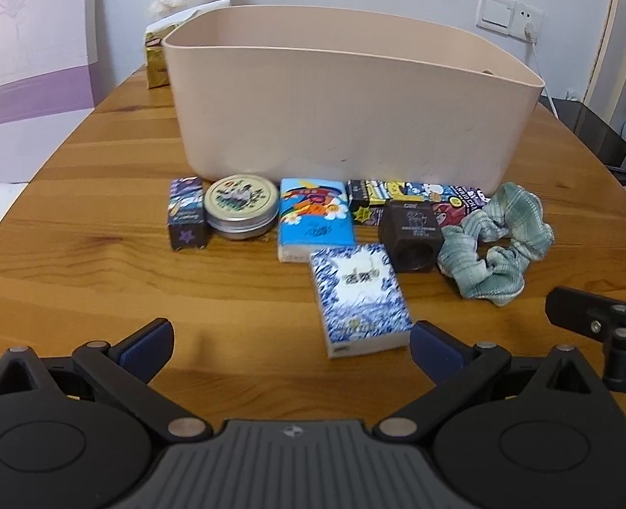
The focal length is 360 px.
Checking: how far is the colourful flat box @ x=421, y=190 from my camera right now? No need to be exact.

10in

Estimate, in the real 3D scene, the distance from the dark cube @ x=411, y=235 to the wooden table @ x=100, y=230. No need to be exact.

9in

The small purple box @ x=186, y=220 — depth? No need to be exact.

9in

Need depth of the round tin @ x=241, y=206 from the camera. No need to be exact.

9in

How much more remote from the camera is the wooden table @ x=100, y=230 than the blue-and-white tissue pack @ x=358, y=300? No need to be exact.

2in

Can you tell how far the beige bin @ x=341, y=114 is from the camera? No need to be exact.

9in

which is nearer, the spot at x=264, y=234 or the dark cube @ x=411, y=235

The dark cube @ x=411, y=235

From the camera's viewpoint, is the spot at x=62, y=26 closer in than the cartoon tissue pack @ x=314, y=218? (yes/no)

No

